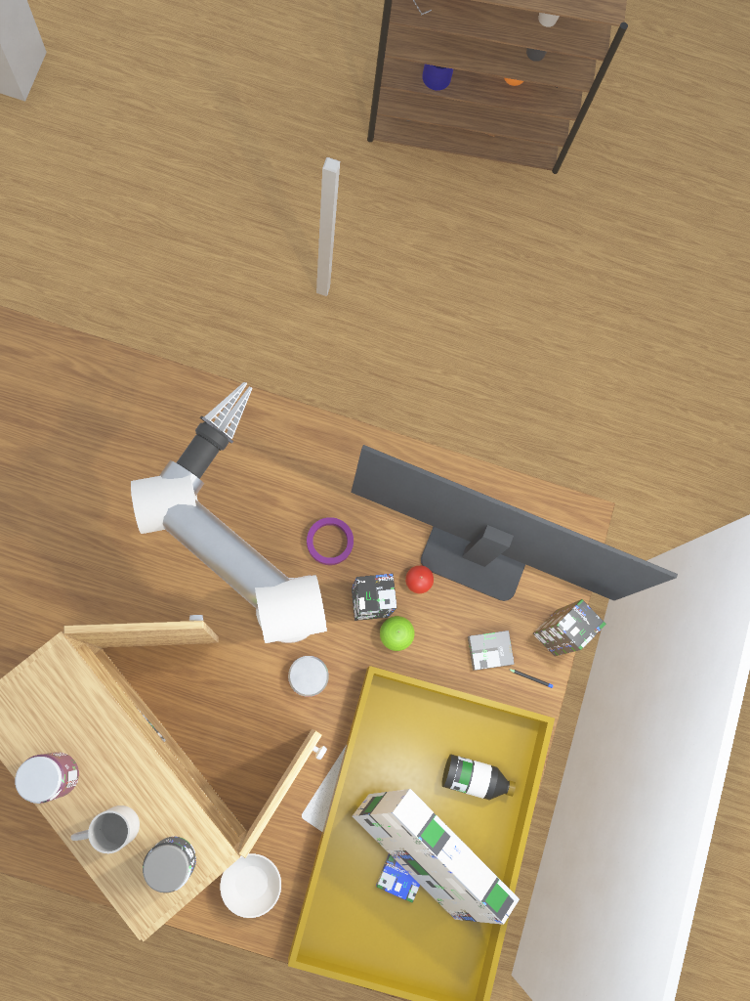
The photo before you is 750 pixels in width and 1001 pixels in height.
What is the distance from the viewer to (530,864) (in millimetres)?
2911

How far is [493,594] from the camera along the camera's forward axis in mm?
2286

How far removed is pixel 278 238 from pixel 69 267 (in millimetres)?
637

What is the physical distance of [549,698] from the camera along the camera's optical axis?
2.260 metres

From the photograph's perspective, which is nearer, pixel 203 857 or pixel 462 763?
pixel 203 857

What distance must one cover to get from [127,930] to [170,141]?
7.595 ft

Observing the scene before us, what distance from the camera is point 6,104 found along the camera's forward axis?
3256 millimetres

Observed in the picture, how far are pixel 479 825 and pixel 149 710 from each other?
73.0 cm

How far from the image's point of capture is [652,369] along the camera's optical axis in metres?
3.236

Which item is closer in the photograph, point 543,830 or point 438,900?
point 438,900

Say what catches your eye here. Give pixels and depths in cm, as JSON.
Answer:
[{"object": "bottle", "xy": [476, 778], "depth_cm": 214.4}, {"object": "box", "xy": [569, 629], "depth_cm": 207.4}]

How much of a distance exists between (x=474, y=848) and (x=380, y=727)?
31.3 centimetres

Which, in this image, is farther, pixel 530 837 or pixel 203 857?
pixel 530 837

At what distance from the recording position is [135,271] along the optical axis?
3176mm

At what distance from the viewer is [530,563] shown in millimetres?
2215

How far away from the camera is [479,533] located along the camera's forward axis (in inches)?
83.38

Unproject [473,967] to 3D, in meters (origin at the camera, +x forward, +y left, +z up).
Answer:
(2.135, -0.200, -0.950)

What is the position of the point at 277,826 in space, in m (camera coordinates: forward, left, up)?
(2.165, 0.201, -0.673)
